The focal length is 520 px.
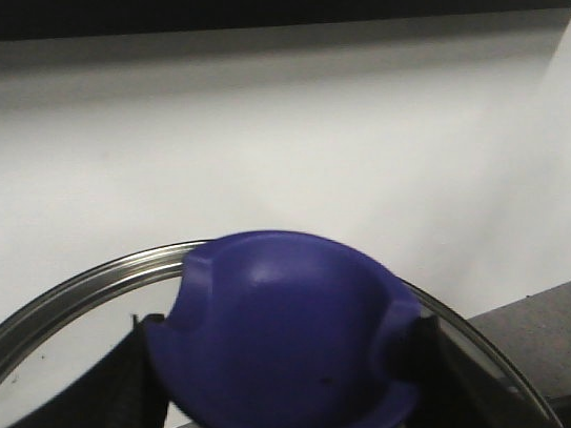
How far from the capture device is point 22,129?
265 millimetres

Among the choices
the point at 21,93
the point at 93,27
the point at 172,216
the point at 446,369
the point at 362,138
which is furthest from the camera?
the point at 362,138

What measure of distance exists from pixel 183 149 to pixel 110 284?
0.475ft

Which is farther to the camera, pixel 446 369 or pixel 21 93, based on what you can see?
pixel 21 93

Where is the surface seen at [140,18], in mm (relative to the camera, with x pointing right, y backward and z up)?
(-58, -208, 78)

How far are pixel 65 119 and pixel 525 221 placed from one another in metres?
0.41

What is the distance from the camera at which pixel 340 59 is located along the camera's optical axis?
1.087ft

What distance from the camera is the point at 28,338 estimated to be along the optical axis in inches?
6.24

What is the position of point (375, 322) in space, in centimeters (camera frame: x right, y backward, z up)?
(2.1, -12.0, -2.5)

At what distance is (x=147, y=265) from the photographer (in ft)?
0.61

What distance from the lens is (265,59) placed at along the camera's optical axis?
308mm

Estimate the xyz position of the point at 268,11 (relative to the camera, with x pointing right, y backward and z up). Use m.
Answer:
(-0.007, -0.231, 0.090)

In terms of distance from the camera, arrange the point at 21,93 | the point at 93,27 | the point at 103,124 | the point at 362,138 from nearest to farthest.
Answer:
the point at 93,27 < the point at 21,93 < the point at 103,124 < the point at 362,138

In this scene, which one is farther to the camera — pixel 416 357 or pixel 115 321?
pixel 115 321

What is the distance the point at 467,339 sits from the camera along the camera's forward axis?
0.18 m

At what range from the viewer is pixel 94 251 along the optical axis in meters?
0.31

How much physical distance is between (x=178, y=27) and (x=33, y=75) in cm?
8.8

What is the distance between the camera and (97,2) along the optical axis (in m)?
0.20

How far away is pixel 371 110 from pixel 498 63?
0.12 meters

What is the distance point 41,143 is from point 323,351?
0.705 feet

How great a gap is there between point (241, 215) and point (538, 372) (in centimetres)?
30.1

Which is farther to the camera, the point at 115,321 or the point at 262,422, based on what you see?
the point at 115,321

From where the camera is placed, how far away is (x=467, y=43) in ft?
1.23
